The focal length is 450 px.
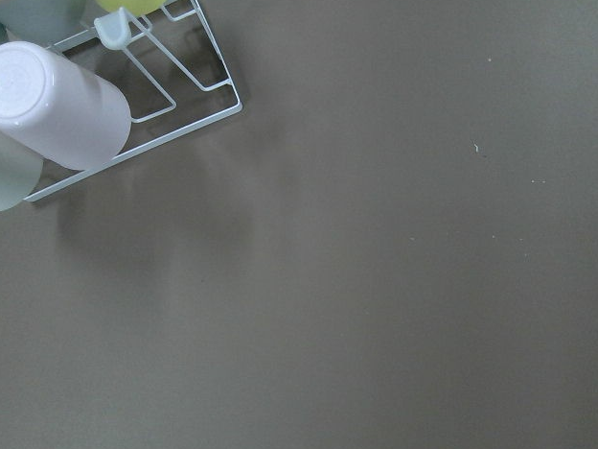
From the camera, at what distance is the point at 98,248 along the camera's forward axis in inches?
16.74

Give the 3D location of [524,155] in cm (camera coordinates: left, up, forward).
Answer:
(-21.1, 6.4, 41.6)

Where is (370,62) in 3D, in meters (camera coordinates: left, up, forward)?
(-0.069, 0.155, 0.429)

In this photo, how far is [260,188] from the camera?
0.423 meters

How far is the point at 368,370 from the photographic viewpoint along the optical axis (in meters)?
0.406

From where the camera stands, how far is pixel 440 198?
41.6cm

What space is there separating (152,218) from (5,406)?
22.4 cm

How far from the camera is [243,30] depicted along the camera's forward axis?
0.436 metres

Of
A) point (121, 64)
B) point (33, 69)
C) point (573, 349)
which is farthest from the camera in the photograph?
point (121, 64)

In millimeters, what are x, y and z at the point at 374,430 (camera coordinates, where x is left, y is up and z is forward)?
(-68, -186, 402)

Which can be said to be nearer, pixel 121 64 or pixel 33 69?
pixel 33 69

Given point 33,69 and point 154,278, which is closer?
point 33,69

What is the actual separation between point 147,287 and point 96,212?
8.7cm

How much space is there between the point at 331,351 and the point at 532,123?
0.934ft

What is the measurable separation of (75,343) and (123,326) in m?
0.048

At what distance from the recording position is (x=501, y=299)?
40.6cm

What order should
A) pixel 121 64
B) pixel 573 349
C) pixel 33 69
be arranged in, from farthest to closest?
pixel 121 64
pixel 573 349
pixel 33 69

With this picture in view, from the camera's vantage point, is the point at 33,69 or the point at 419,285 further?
the point at 419,285

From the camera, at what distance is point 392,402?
403 mm

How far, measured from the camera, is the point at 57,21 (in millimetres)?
348

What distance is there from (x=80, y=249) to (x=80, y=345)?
9.0cm

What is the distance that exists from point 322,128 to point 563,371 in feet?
1.026

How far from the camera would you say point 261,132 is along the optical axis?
427 millimetres
